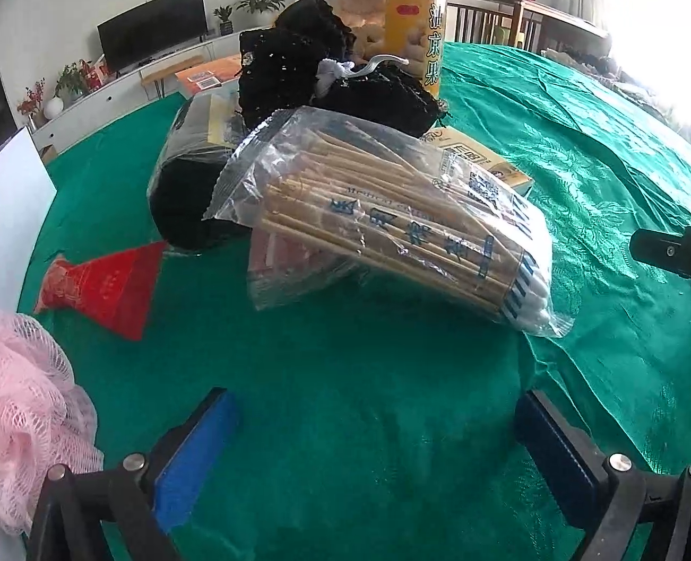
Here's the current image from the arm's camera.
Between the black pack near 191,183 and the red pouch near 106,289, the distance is 5.6 cm.
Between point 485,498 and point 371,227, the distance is 9.8 cm.
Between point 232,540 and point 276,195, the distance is 11.8 cm.
